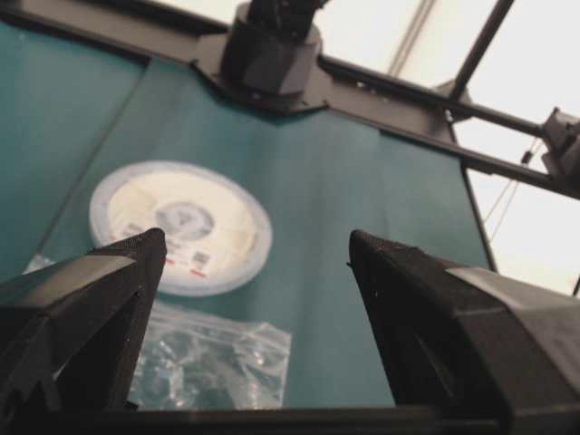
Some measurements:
Q: closest to cam between the point at x=274, y=13 and the point at x=511, y=286? Reply in plain English.
A: Comparing how far the point at x=274, y=13 and the point at x=511, y=286 are from the camera, the nearer is the point at x=511, y=286.
Q: Identify whichever of the point at x=245, y=324 and the point at x=166, y=198 lies farther from the camera. Reply in plain English.
A: Of the point at x=245, y=324 and the point at x=166, y=198, the more distant from the viewpoint is the point at x=166, y=198.
Q: What's the front-to-back distance from the point at x=238, y=184 to the point at x=53, y=42, relative to the camera? Reply in plain English.
A: The depth gap between the point at x=238, y=184 and the farther point at x=53, y=42 is 0.112 m.
